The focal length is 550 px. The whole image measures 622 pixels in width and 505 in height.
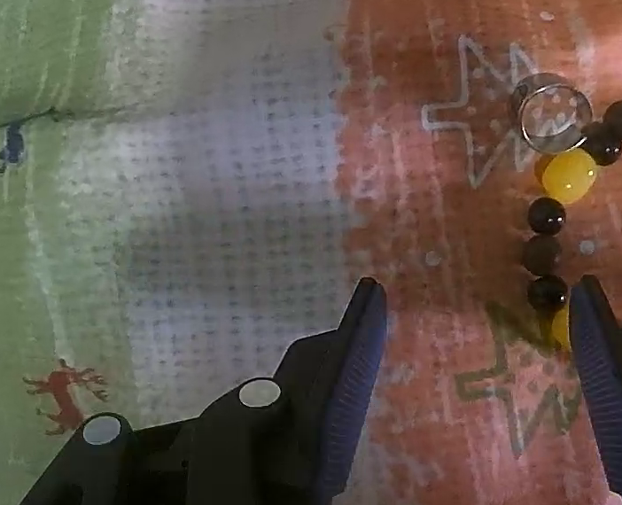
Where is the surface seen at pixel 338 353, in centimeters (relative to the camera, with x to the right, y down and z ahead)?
(0.4, 1.8, 9.7)

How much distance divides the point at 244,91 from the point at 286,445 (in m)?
0.086

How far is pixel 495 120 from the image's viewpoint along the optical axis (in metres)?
0.123

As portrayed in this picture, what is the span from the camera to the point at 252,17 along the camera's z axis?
144mm

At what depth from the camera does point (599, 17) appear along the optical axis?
4.43 inches

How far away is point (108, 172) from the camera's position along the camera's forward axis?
5.50 inches

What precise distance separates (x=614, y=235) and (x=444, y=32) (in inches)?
2.60

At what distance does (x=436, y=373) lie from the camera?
0.410ft

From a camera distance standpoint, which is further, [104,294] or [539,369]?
[104,294]

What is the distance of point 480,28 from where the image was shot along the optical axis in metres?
0.118

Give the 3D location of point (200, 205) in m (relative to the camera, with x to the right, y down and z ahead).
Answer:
(-0.029, -0.011, 0.138)

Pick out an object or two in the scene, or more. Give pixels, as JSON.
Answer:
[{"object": "clear ring", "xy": [549, 118]}]

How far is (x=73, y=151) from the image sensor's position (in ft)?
0.461

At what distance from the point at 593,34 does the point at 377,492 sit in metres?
0.125

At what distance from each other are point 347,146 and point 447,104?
0.086 feet

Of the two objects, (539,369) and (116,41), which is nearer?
(539,369)

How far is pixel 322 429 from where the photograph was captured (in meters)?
0.082
